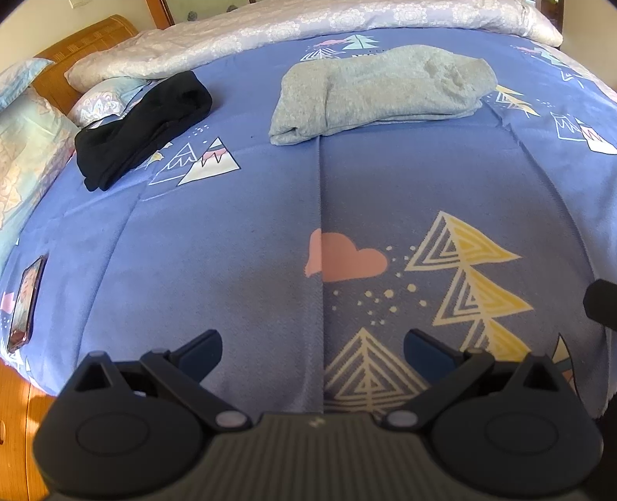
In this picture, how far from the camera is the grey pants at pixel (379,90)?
0.295 metres.

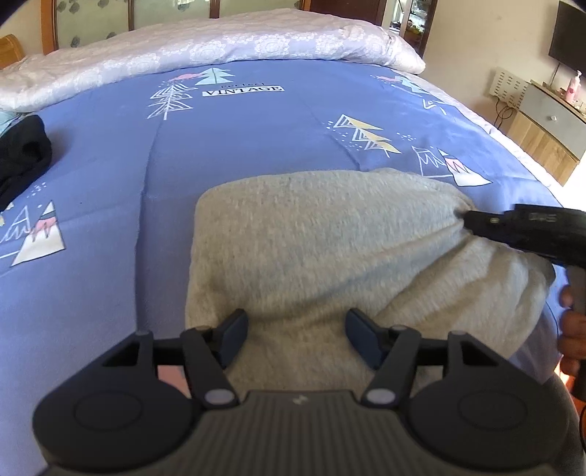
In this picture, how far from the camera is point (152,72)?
0.548 metres.

